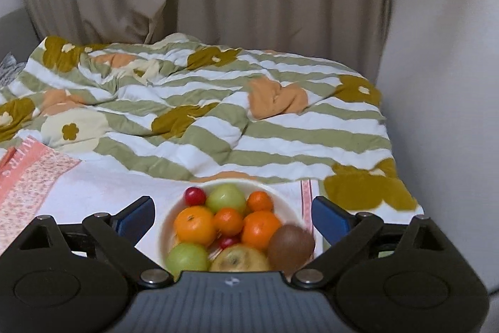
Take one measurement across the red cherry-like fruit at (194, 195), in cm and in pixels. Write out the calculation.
True span ≈ 3.2 cm
Endpoints: (183, 197), (206, 194)
Apparent span = √((206 − 183)² + (197 − 194)²) = 23 px
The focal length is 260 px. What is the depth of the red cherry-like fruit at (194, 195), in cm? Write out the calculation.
Distance from the camera = focal length × true span ÷ apparent span = 260 × 3.2 ÷ 23 = 36.2 cm
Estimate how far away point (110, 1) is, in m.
1.187
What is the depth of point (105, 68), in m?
1.047
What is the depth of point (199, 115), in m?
0.842
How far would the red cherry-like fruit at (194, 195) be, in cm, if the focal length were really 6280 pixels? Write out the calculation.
Distance from the camera = focal length × true span ÷ apparent span = 6280 × 3.2 ÷ 23 = 873.7 cm
